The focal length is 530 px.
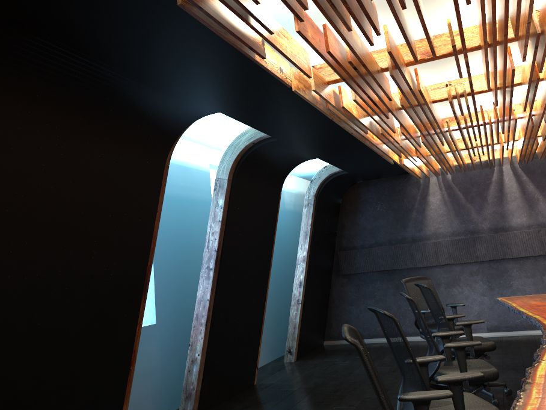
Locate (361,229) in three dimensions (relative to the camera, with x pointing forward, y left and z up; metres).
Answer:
(10.78, -1.78, -0.46)

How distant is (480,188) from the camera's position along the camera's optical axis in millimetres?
9954

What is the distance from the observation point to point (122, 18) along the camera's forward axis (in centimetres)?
295

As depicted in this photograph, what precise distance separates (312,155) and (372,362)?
15.3 ft

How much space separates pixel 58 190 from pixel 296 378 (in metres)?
5.21

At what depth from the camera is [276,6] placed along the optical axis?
4.02 metres

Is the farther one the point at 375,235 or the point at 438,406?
the point at 375,235

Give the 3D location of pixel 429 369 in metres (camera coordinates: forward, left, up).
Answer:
(4.80, -1.34, -1.38)

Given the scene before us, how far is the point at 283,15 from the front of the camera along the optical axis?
4204mm

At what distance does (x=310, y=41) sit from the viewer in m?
3.24

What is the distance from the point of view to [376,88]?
444 centimetres

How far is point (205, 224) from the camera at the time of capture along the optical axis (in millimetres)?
8189

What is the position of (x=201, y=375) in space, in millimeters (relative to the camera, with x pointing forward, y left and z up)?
(6464, 832, -1945)

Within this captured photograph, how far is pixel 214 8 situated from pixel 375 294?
8599 millimetres

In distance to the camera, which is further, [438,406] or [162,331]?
[162,331]

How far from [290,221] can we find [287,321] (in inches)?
82.9

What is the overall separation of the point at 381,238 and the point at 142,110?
7140 millimetres

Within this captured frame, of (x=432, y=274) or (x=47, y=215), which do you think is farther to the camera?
(x=432, y=274)

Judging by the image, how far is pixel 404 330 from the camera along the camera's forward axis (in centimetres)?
1037

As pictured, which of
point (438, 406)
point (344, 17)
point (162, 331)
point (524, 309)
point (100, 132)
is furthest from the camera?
point (162, 331)

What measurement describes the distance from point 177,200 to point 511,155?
5.37 metres

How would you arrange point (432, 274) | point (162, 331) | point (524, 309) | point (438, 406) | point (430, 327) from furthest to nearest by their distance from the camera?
point (432, 274), point (430, 327), point (162, 331), point (524, 309), point (438, 406)

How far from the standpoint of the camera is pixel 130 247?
4.85m
